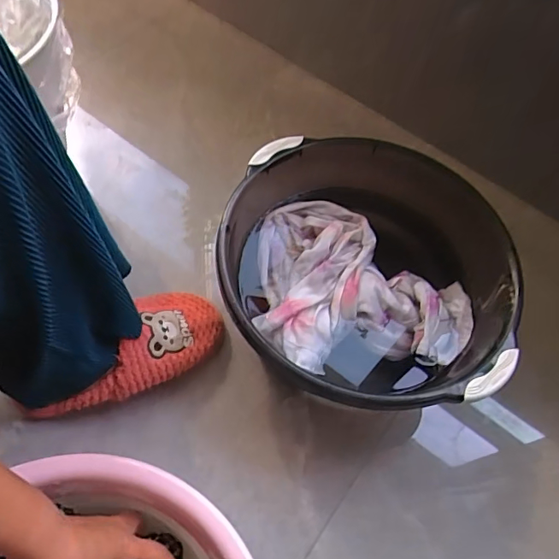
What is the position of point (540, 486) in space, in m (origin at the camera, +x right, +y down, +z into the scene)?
(0.346, 0.275, 0.638)

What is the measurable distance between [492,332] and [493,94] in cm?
57.5

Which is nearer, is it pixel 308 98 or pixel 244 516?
pixel 244 516

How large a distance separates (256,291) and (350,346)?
0.141m

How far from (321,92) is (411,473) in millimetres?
704

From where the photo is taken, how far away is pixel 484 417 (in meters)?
0.649

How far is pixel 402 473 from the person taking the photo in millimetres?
604

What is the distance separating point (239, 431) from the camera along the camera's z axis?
0.605 m

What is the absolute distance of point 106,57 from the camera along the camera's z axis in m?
0.974

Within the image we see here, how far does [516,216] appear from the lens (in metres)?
0.864

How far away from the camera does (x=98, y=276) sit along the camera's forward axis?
45.6 centimetres

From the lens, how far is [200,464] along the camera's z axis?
1.858ft

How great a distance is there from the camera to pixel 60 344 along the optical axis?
19.02 inches

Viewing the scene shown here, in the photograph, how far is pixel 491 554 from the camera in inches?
22.96

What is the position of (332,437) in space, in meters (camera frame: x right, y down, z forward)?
(0.069, 0.202, 0.618)

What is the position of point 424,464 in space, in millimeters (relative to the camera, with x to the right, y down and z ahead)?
(184, 235, 611)

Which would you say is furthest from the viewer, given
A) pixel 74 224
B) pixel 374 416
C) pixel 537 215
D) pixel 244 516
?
pixel 537 215

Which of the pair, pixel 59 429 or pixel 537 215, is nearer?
pixel 59 429

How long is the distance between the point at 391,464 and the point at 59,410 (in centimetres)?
41.0

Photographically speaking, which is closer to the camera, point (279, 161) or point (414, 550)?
point (414, 550)

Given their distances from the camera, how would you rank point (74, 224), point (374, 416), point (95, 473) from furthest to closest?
1. point (374, 416)
2. point (95, 473)
3. point (74, 224)

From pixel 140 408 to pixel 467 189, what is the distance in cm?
55.4

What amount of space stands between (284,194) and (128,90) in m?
0.440
